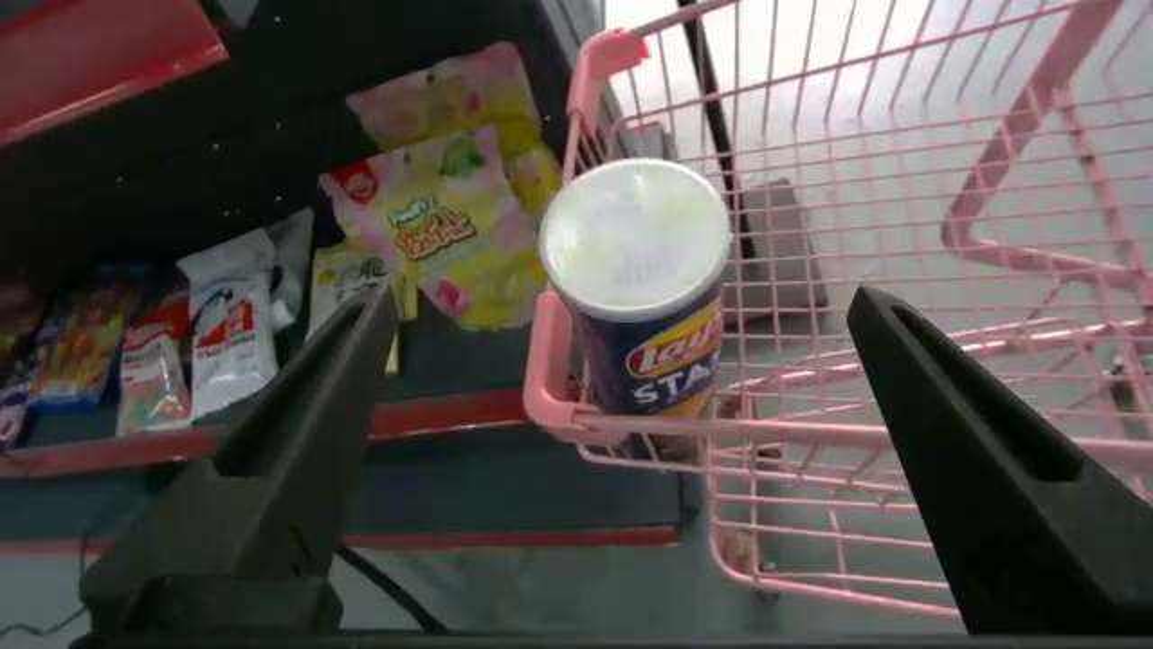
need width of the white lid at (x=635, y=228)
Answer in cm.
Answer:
6.5 centimeters
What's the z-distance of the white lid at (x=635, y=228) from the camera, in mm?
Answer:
205 millimeters
